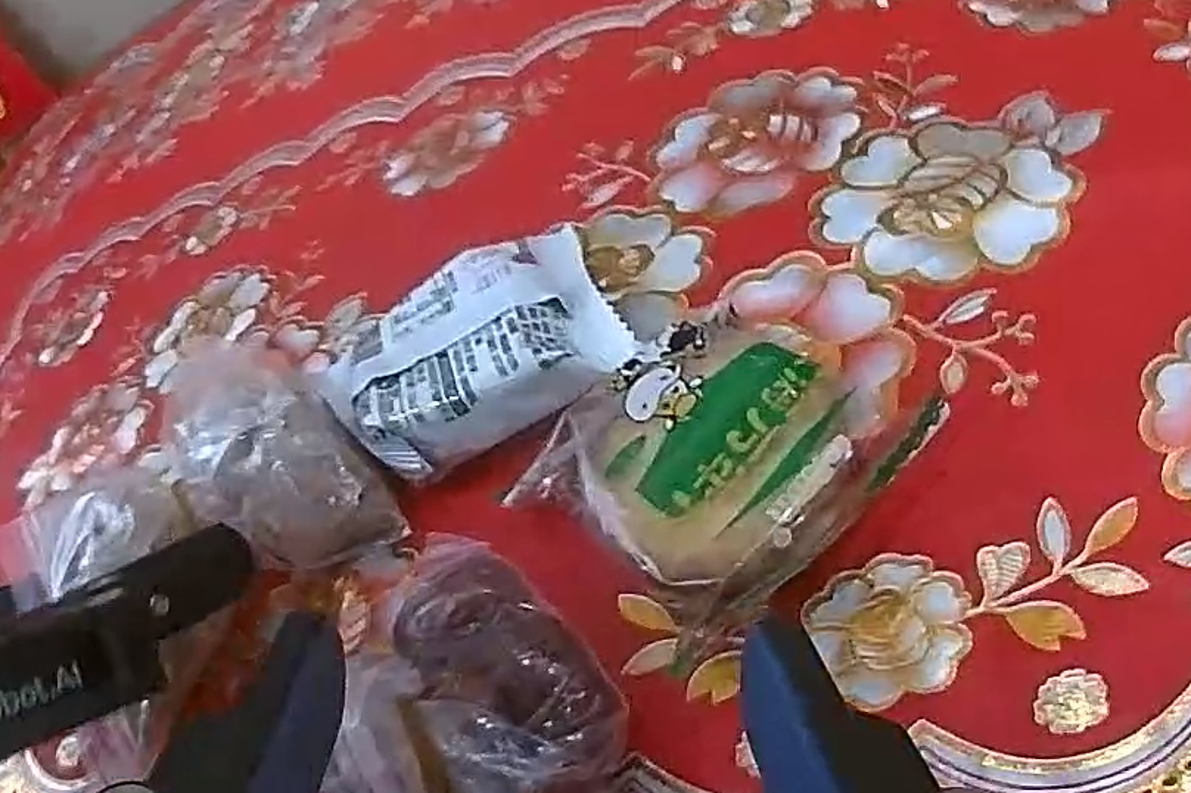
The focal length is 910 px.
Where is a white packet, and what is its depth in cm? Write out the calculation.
Location: (513, 325)
Edges: (346, 425), (594, 284)
Apparent size = sqrt((594 - 346)**2 + (425 - 284)**2) = 285 px
True size ~ 6.5 cm
Distance from the camera = focal length * true size / apparent size = 910 * 6.5 / 285 = 20.8 cm
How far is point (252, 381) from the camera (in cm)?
21.6
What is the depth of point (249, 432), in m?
0.208
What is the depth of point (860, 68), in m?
0.226
